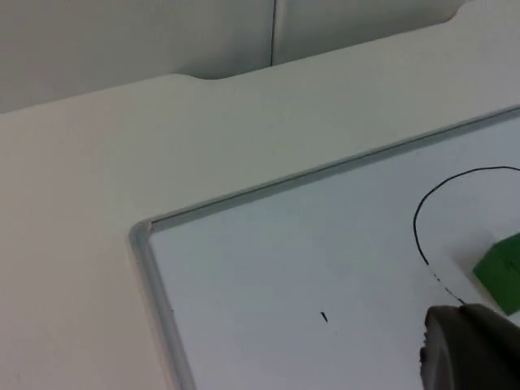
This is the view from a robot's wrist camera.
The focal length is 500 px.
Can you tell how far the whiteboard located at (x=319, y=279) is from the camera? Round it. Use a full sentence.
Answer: Along the camera's viewing axis, the whiteboard located at (x=319, y=279) is 0.45 m out.
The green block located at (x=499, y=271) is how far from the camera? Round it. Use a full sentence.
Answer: The image puts the green block located at (x=499, y=271) at a depth of 0.43 m.
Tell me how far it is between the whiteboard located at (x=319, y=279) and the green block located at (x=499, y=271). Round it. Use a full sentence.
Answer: The green block located at (x=499, y=271) lies at a distance from the whiteboard located at (x=319, y=279) of about 0.15 m.
